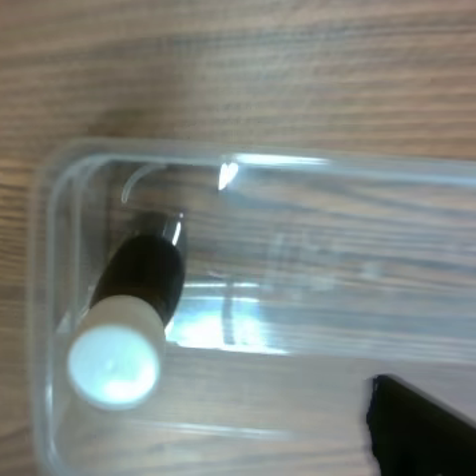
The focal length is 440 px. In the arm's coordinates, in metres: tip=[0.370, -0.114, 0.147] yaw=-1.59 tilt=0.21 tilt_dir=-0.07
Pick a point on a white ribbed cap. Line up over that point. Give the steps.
White ribbed cap: pixel (118, 342)
Going straight down, the gripper lands at: (171, 232)
Error right in the image ≈ -0.016 m
Error up in the image ≈ -0.005 m
Image right, in the arm's axes = (cos(yaw), sin(yaw)) = (cos(-1.59), sin(-1.59)) = (-0.019, -1.000)
Image up, in the arm's axes = (-sin(yaw), cos(yaw)) = (1.000, -0.019)
Move = error right × image right + error up × image up = -0.016 × (-0.019, -1.000) + (-0.005) × (1.000, -0.019) = (-0.005, 0.016) m
New position = tip + move = (0.370, -0.114) + (-0.005, 0.016) = (0.365, -0.098) m
Length of the move = √((-0.005)² + 0.016²) = 0.017 m
Lined up before the move (within 0.02 m)? 0.017 < 0.02, so yes
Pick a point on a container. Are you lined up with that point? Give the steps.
Container: pixel (407, 268)
Going straight down, the gripper lands at: (171, 232)
Error right in the image ≈ 0.134 m
Error up in the image ≈ -0.019 m
Image right, in the arm's axes = (cos(yaw), sin(yaw)) = (cos(-1.59), sin(-1.59)) = (-0.019, -1.000)
Image up, in the arm's axes = (-sin(yaw), cos(yaw)) = (1.000, -0.019)
Move = error right × image right + error up × image up = 0.134 × (-0.019, -1.000) + (-0.019) × (1.000, -0.019) = (-0.022, -0.134) m
New position = tip + move = (0.370, -0.114) + (-0.022, -0.134) = (0.348, -0.248) m
Length of the move = √((-0.022)² + (-0.134)²) = 0.136 m
Lined up (within 0.02 m)? 0.136 ≥ 0.02, so no
